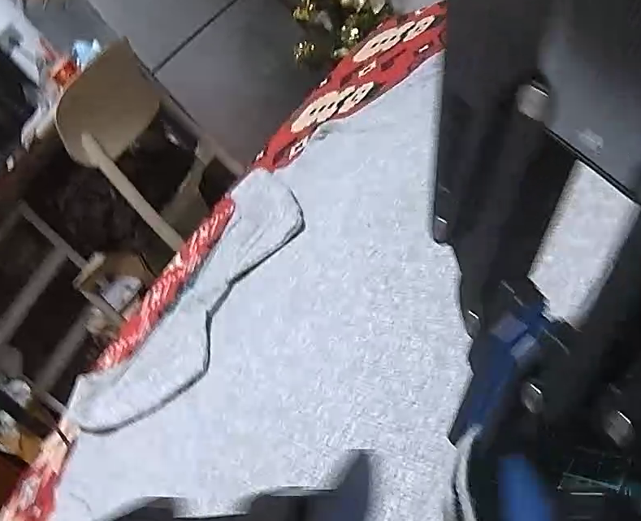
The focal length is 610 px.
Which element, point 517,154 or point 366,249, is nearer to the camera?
point 517,154

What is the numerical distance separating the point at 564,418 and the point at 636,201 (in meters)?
0.051

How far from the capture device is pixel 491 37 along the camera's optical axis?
0.427 feet

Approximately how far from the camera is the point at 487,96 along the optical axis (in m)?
0.133

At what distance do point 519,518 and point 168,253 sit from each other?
44.94 inches

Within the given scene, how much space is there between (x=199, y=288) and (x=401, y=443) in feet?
0.907

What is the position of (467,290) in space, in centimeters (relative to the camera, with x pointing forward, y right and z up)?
(15.1, 3.7, -0.8)

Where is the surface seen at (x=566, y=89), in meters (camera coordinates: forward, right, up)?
(0.112, 0.048, 0.036)

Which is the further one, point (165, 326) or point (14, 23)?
point (14, 23)

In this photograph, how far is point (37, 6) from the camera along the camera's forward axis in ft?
5.736

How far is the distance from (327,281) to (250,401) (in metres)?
0.082

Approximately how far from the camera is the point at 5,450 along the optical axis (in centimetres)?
155.6

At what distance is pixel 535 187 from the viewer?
0.130 metres

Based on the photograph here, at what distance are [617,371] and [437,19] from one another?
0.594 meters

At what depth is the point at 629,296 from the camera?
100mm

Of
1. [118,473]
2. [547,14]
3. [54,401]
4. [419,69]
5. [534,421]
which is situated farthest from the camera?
[54,401]

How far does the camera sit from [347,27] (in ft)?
5.407

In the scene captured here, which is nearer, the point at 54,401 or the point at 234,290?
the point at 234,290

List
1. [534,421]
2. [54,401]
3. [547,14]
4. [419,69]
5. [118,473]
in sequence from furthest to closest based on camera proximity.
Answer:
[54,401] > [419,69] > [118,473] > [534,421] > [547,14]

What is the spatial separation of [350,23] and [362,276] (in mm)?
1487

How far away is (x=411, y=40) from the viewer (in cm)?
62.1

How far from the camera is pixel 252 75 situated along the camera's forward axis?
5.992 ft

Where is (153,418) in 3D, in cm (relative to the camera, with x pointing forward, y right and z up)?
(39.0, -11.6, -10.2)
